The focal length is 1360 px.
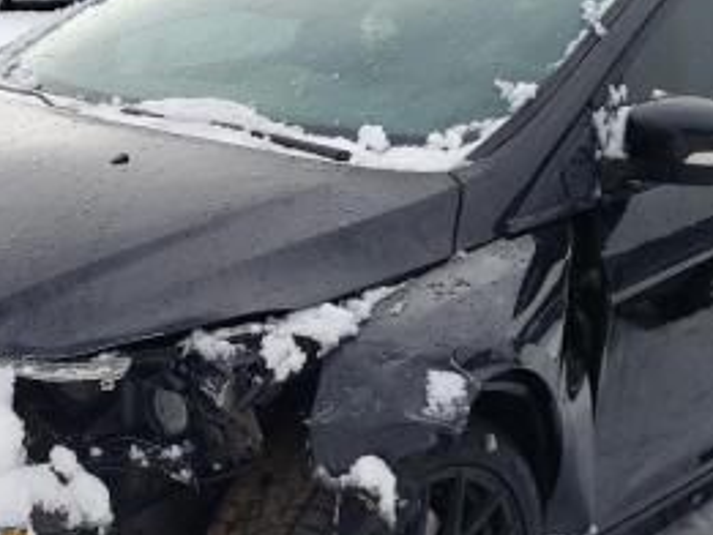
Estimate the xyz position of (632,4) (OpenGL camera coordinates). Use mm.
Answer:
(616, 589, -3167)

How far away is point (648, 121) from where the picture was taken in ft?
9.47

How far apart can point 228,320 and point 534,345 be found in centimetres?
70

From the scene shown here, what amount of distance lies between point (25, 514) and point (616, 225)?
1508mm

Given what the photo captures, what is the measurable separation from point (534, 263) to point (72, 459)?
1097 millimetres

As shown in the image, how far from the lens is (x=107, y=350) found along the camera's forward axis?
2.17 meters

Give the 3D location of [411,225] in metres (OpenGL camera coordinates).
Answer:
(0.10, 0.08, -2.60)

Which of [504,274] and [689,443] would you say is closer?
[504,274]

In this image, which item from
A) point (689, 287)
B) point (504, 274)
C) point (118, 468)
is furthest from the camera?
point (689, 287)

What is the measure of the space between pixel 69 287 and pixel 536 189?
3.42 feet

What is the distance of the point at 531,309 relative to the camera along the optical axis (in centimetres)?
271

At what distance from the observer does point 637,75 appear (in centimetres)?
310

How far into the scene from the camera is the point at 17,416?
6.81 feet

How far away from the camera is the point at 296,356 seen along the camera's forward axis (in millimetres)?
2289

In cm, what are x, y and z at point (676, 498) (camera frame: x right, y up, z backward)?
(79, -57, -339)

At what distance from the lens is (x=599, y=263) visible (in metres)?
2.92

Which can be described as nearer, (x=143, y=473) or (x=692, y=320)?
(x=143, y=473)

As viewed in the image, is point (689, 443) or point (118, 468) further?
point (689, 443)

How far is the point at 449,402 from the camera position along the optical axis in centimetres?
239

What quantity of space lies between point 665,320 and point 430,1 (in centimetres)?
93

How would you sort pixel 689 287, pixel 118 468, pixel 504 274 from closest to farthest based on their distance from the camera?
pixel 118 468, pixel 504 274, pixel 689 287

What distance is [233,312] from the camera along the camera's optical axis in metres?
2.30

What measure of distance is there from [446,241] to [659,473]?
1018 millimetres
